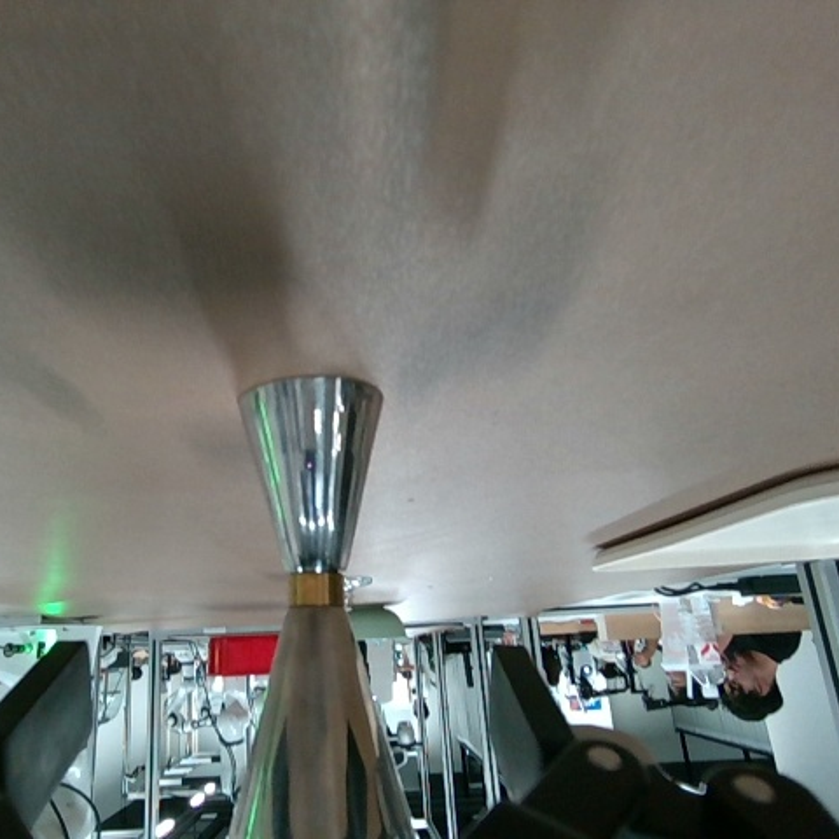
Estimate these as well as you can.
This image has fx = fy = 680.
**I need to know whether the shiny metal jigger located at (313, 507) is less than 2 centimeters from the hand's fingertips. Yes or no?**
no

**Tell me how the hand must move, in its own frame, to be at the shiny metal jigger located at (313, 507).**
right by 0.6 centimeters, up by 4.0 centimeters, forward by 1.4 centimeters

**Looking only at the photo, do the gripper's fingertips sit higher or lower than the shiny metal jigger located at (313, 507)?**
lower

